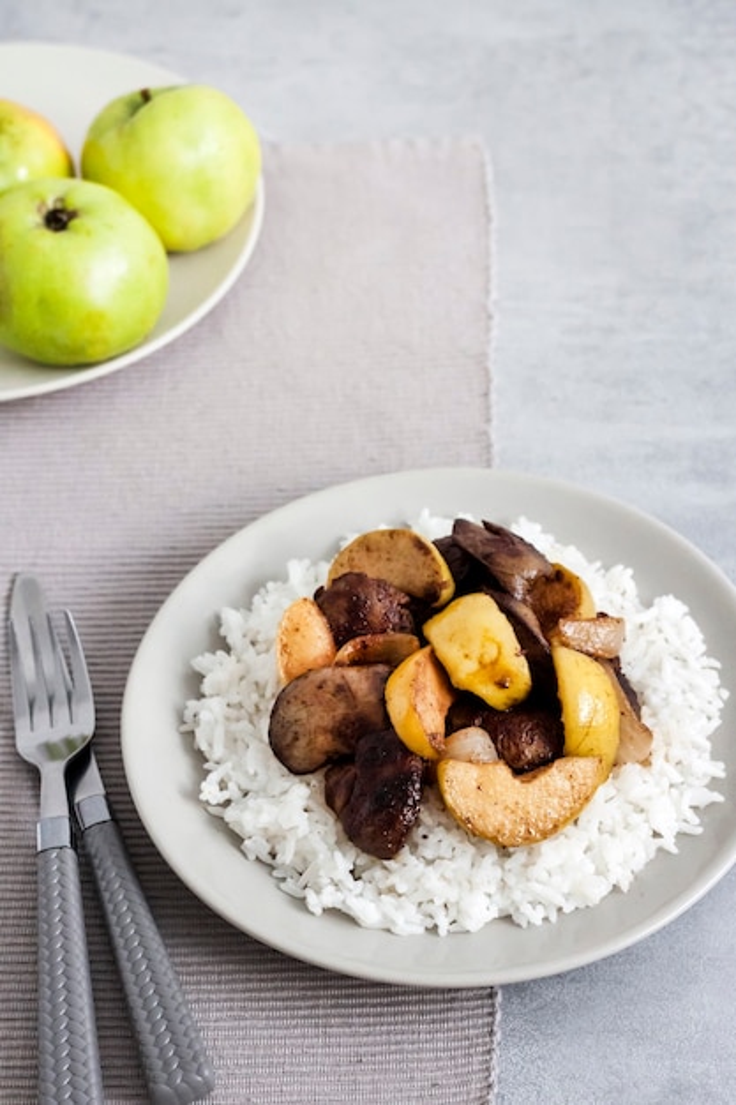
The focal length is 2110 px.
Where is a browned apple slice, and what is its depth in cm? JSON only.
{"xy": [518, 796], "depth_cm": 78.6}
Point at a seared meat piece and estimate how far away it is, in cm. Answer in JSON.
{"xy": [376, 793], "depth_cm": 78.3}
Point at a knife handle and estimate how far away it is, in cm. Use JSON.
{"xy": [147, 978], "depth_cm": 77.6}
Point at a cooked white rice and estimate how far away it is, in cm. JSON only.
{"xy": [438, 842], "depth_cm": 79.7}
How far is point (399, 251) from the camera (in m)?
1.135
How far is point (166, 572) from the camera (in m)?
0.977
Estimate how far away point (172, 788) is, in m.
0.828
